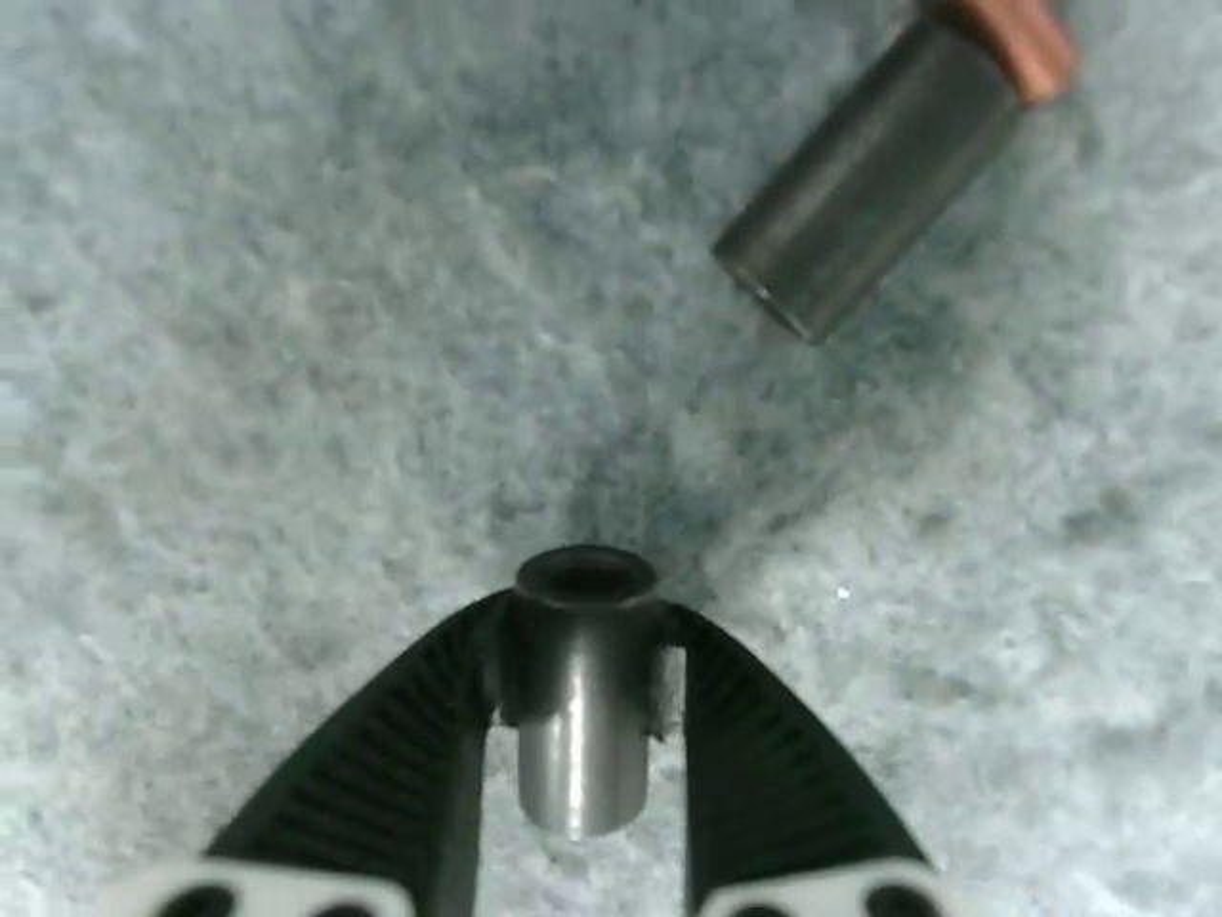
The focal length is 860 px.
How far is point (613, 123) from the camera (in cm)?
10.6
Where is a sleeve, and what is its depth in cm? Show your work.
Location: (577, 747)
Endpoints: (563, 835), (589, 545)
Size in pixels = √((589 - 563)² + (835 - 545)²) = 291 px
Real size ≈ 3.7 cm
Distance = focal length × real size / size in pixels = 860 × 3.7 / 291 = 10.9 cm
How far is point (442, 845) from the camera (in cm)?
8.4
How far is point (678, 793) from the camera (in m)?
0.135
